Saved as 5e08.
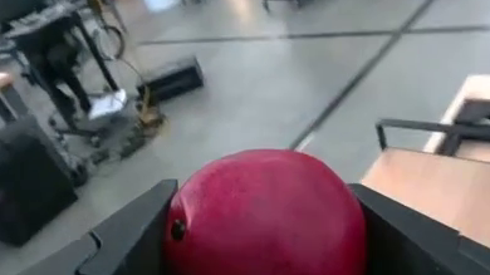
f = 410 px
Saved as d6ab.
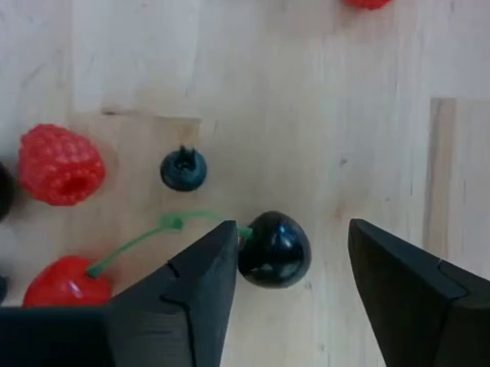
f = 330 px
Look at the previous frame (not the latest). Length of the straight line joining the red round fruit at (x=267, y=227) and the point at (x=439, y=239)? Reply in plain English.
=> Straight line: 0.1 ft.
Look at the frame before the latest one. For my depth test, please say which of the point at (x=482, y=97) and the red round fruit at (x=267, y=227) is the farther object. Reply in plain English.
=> The point at (x=482, y=97) lies farther out.
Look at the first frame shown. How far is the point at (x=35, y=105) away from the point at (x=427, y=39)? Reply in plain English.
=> 10.7 ft or so.
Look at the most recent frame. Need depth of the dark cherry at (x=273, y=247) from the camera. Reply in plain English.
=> Close to 0.4 ft.
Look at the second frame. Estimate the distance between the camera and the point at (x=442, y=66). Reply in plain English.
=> I'd estimate 0.4 ft.
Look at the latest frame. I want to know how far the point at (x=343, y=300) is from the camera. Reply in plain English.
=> 0.4 ft.
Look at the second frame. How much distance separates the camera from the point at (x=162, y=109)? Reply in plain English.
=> About 0.4 ft.
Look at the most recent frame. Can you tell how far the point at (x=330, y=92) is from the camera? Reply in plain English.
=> Around 0.4 ft.
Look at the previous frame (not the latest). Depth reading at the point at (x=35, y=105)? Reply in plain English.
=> Roughly 11.8 ft from the viewpoint.
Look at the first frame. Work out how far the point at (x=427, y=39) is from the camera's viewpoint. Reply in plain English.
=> 9.1 ft.
